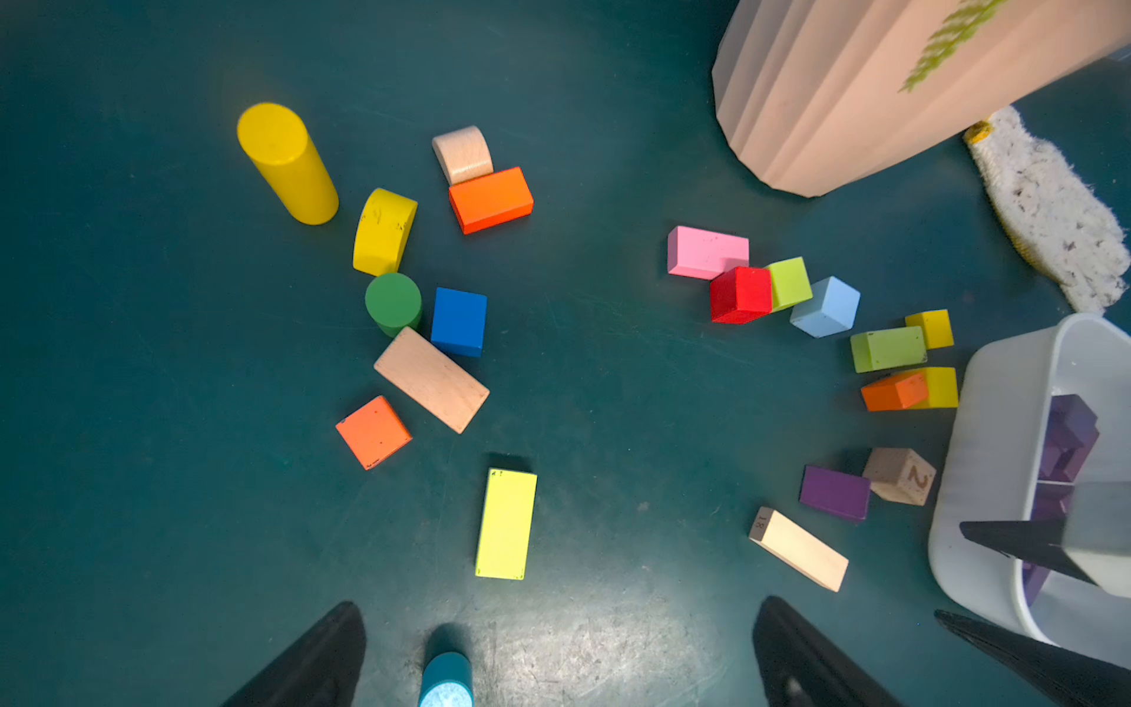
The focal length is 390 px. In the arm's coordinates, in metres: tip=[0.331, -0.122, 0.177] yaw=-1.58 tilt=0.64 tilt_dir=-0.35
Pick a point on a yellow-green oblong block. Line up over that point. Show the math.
Yellow-green oblong block: pixel (508, 524)
Going straight down, the gripper lands at: (496, 508)
Gap right in the image ~ 0.007 m
Gap up in the image ~ -0.010 m
Image right, in the arm's axes = (cos(yaw), sin(yaw)) = (cos(-1.58), sin(-1.58)) = (-0.009, -1.000)
Image up, in the arm's axes = (-sin(yaw), cos(yaw)) = (1.000, -0.009)
Move = gap right * image right + gap up * image up = 0.007 * (-0.009, -1.000) + (-0.010) * (1.000, -0.009) = (-0.010, -0.007) m
New position = tip + move = (0.331, -0.122) + (-0.010, -0.007) = (0.321, -0.129) m
Length of the move = sqrt((-0.010)**2 + (-0.007)**2) = 0.012 m
Lined up already (within 0.02 m)? 0.012 < 0.02, so yes
